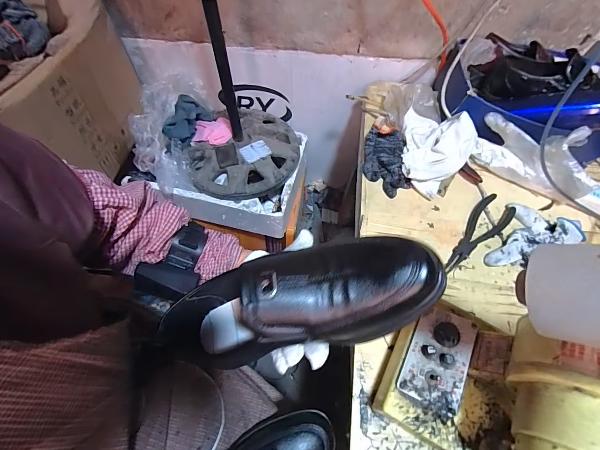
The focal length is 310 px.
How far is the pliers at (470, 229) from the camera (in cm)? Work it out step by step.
Edges: (510, 206), (446, 273)
Real size across the line of sight ≈ 16.5 cm
Size in the image = sqrt((510 - 446)^2 + (273 - 206)^2) = 93 px
Distance from the camera = focal length * real size / size in the image = 310 * 16.5 / 93 = 55.0 cm
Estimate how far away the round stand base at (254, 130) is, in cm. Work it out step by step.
Edges: (186, 155), (299, 154)
Real size across the line of sight ≈ 28.2 cm
Size in the image = sqrt((299 - 186)^2 + (155 - 154)^2) = 113 px
Distance from the camera = focal length * real size / size in the image = 310 * 28.2 / 113 = 77.4 cm
